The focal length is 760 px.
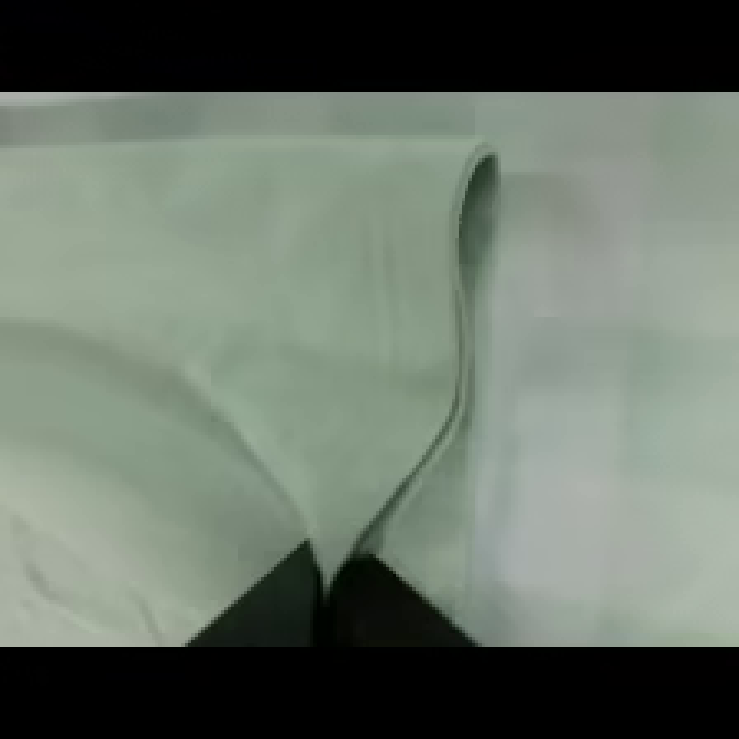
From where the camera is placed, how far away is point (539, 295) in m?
0.204

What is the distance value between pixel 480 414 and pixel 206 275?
0.329 ft

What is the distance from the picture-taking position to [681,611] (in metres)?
0.214

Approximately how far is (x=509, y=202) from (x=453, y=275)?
0.024m

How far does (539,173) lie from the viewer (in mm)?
195

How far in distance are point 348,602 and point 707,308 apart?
114mm

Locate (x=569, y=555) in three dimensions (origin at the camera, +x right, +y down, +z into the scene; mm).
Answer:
(74, 43, 225)

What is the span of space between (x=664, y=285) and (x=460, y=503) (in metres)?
0.088

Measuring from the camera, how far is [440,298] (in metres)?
0.216

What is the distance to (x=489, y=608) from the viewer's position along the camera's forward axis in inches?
9.57

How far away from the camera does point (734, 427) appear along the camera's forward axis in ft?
0.632

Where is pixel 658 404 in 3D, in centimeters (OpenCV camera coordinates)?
(8.8, -0.2, 19.8)

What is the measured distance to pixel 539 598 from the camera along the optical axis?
23.4 cm

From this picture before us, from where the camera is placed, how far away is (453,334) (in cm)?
21.8

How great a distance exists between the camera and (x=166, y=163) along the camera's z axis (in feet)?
0.807

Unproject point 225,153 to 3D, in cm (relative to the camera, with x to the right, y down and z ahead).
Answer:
(-2.9, -8.0, 23.5)

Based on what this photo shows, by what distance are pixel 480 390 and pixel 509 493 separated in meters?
0.033

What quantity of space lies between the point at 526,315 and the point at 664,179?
4.7 centimetres
